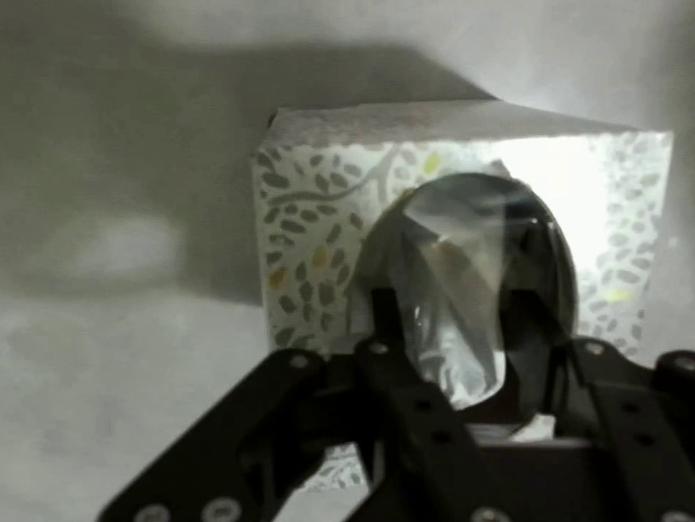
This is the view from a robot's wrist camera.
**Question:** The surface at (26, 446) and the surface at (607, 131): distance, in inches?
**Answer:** about 13.3 inches

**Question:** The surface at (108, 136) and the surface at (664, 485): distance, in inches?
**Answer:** about 9.9 inches

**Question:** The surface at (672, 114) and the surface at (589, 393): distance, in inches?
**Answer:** about 8.7 inches

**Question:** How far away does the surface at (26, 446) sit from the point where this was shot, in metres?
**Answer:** about 0.312 metres

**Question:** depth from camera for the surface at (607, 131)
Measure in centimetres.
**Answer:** about 13.9 centimetres

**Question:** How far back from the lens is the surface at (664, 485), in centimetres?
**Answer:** about 7.4 centimetres

